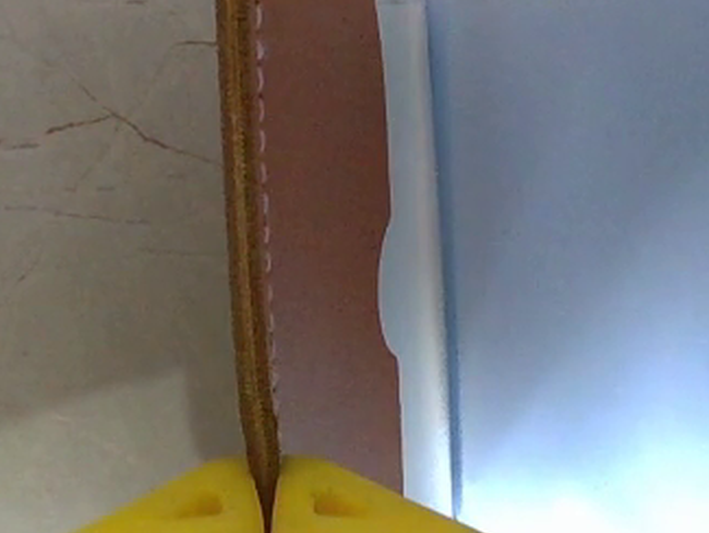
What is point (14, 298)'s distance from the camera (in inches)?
4.76

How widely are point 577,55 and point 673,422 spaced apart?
5.4 centimetres

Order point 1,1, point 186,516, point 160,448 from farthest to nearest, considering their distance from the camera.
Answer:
point 160,448 → point 1,1 → point 186,516

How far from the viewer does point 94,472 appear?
13.1 cm

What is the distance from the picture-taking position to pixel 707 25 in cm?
11.5

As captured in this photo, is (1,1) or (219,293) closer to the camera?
(1,1)

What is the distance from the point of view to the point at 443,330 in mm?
146

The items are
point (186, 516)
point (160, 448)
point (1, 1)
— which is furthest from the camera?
point (160, 448)

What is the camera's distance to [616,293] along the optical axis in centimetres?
12.9

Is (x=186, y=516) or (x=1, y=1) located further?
(x=1, y=1)

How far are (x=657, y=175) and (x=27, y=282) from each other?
0.297ft

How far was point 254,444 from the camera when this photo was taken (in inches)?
3.53

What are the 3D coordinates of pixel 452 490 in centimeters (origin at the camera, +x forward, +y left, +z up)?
(15.2, -1.6, -3.7)

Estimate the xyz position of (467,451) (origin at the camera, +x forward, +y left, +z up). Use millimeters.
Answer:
(148, -18, -30)

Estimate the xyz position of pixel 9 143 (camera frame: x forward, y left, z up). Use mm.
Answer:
(117, 49, 18)

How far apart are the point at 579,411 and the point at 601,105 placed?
0.151 ft

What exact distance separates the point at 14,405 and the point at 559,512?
0.09 meters

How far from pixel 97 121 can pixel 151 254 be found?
0.02 metres

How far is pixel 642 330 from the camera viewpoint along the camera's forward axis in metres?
0.13

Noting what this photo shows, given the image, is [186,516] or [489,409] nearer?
[186,516]

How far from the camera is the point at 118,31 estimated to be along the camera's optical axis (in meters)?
0.12

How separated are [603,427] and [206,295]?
63 millimetres

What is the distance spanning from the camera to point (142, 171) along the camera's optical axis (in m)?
0.13
